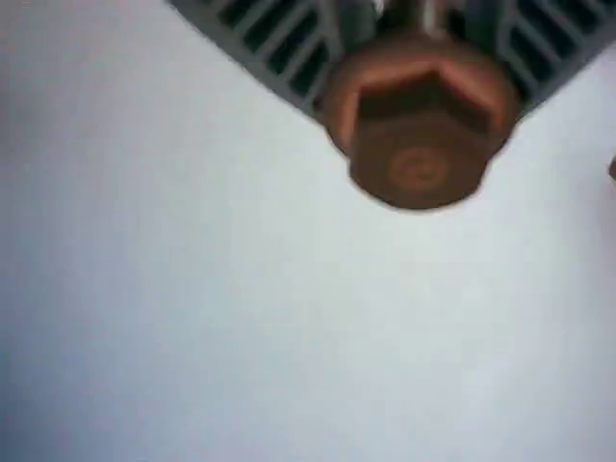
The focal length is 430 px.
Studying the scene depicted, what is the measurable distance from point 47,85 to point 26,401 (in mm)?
155

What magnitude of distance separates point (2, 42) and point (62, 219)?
7.9 cm

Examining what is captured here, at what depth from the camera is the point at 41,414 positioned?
221 millimetres

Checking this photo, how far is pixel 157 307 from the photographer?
218 millimetres

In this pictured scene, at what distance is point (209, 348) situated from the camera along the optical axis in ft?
0.743

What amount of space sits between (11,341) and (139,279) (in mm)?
68

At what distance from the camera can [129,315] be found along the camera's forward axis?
0.712ft

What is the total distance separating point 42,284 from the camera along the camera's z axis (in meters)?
0.208

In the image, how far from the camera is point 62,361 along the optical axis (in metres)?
0.217

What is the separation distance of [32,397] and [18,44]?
0.167m

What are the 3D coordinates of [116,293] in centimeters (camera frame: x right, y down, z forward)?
(-9.3, 3.0, 21.4)

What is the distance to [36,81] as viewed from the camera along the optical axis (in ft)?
0.618

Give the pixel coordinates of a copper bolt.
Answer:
[420,135]

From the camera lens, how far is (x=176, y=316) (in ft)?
0.723

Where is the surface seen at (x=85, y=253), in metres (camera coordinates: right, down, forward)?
(-0.106, 0.011, 0.208)
